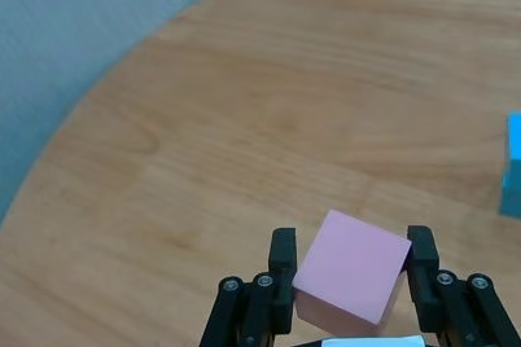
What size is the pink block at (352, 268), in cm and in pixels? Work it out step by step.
Actual span: about 3.7 cm
Endpoints: (327, 331), (370, 226)
Span in pixels = sqrt((370 - 327)^2 + (331 - 226)^2) = 113 px
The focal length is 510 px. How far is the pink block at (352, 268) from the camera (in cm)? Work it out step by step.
Depth = focal length * actual span / span in pixels = 510 * 3.7 / 113 = 16.7 cm
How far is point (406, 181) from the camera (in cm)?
32.5
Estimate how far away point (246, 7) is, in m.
0.490
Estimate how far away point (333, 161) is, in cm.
34.7
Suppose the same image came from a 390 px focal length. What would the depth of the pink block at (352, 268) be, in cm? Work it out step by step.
Depth = focal length * actual span / span in pixels = 390 * 3.7 / 113 = 12.8 cm
